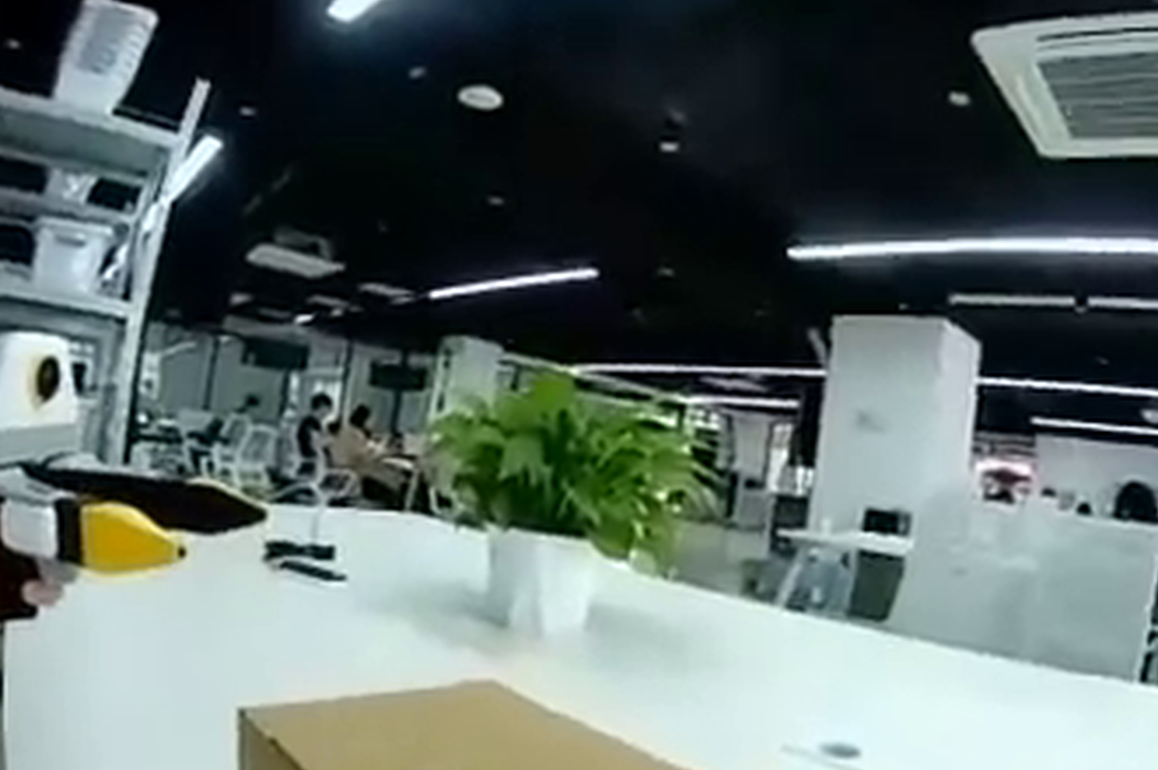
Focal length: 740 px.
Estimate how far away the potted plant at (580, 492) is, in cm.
93.5
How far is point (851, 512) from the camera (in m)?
5.259
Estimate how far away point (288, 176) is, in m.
4.190
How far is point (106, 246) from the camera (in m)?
1.842
